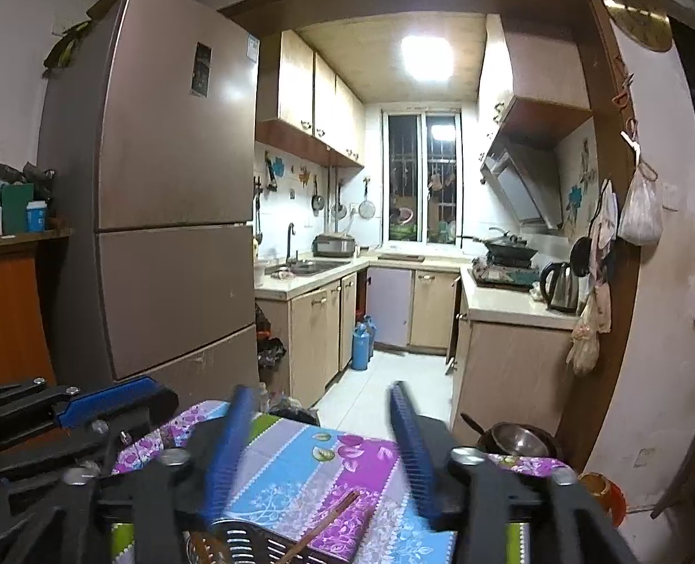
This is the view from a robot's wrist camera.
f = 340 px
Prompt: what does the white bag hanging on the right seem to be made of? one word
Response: Plastic

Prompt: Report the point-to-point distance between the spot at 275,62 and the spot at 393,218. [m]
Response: 2.05 m

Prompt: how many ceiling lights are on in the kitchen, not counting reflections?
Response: Just one

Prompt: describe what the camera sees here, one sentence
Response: A gripper's jaws are over a table with a colorful floral cloth, facing a small kitchen with cabinets, a sink, a stove and a window, with a large fridge on the left.

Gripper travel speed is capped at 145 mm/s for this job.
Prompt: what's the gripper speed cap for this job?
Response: The gripper speed is capped at 145 mm/s.

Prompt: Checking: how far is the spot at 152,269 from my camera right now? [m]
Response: 0.73 m

